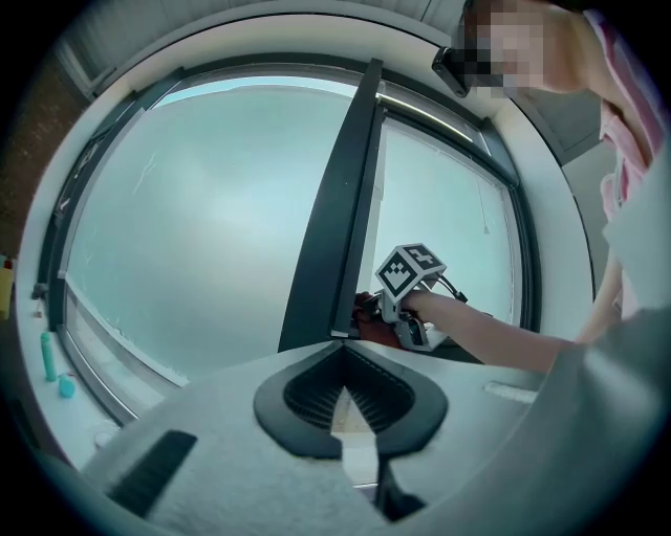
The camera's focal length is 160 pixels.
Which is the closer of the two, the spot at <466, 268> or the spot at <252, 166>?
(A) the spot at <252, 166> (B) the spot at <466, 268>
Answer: A
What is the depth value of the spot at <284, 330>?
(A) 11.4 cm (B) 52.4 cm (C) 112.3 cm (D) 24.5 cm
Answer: D
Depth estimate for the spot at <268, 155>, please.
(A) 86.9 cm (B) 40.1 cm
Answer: B
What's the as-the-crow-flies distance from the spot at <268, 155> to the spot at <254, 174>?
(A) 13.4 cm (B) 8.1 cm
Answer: B
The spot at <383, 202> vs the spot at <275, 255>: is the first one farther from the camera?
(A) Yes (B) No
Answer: A
